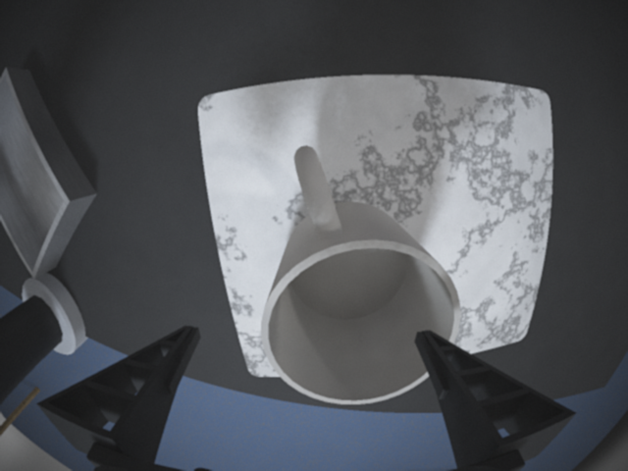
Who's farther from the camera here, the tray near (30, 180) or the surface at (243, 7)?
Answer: The tray near (30, 180).
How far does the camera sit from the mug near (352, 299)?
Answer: 7.3 inches.
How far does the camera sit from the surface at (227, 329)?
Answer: 7.9 inches.
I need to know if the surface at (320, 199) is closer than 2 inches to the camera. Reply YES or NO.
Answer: NO.
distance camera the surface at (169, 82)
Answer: 5.9 inches.
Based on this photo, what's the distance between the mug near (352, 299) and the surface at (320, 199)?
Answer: 4.1 inches.
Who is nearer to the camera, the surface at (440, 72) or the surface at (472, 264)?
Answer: The surface at (440, 72).
